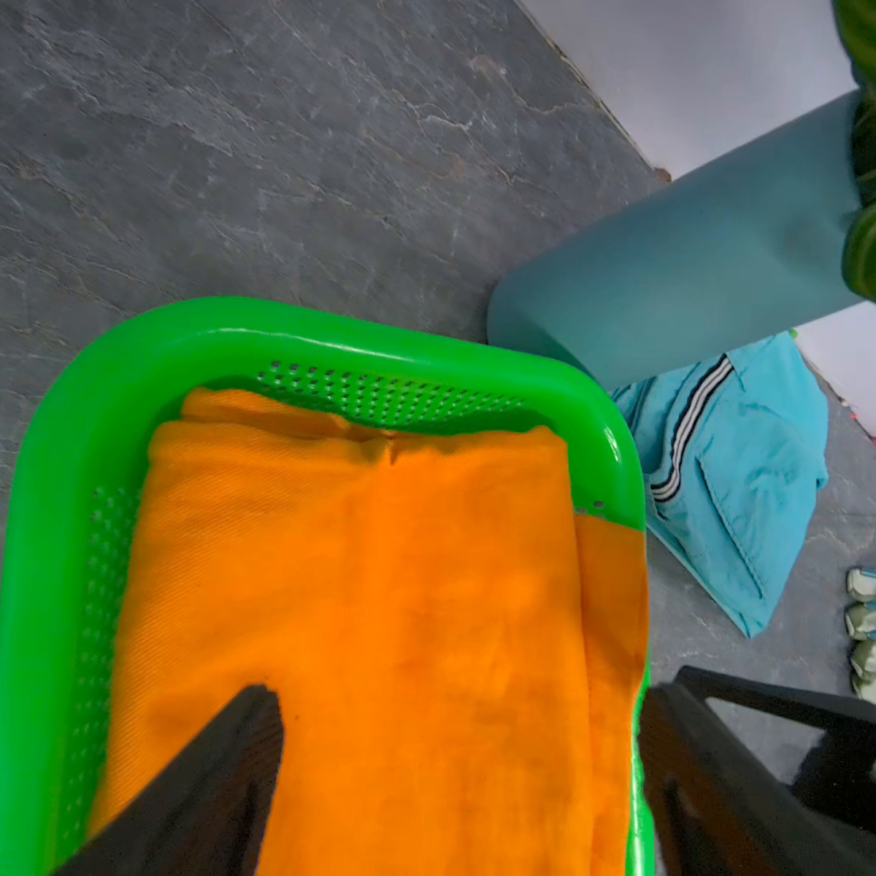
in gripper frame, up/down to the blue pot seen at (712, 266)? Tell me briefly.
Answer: Shift 5.3 centimeters up to line up.
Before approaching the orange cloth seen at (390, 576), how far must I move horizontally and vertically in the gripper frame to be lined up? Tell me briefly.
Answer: Shift 2.6 centimeters left and 6.1 centimeters down.
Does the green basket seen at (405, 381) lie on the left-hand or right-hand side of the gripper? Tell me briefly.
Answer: Going by the photo, left.
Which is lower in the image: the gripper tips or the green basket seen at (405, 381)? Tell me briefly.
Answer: The gripper tips are lower in the image.
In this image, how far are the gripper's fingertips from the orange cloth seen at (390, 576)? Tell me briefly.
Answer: roughly 12.2 centimeters
